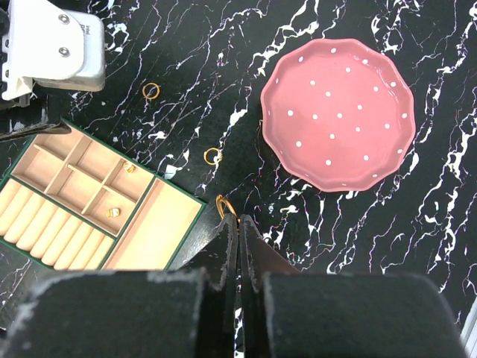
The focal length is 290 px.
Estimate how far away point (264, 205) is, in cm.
36.8
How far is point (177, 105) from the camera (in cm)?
37.3
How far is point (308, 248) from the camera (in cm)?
36.7
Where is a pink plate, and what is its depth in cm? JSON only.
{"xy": [340, 127], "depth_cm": 37.3}
